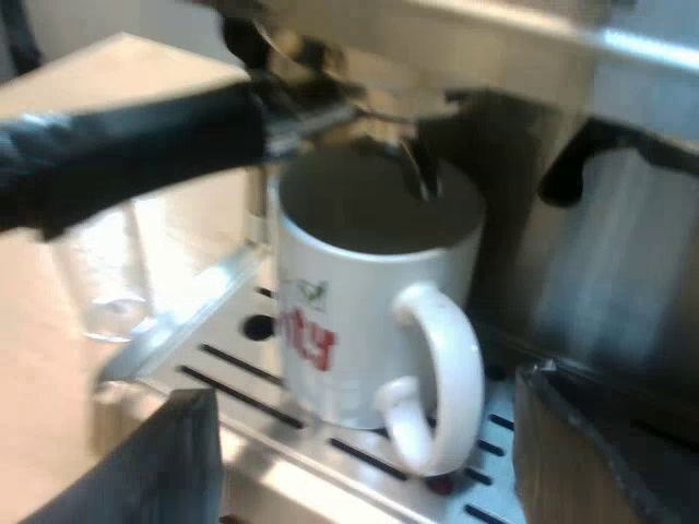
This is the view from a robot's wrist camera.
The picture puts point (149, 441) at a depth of 0.099 meters.
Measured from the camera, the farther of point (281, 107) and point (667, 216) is point (667, 216).
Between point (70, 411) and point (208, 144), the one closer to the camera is point (208, 144).
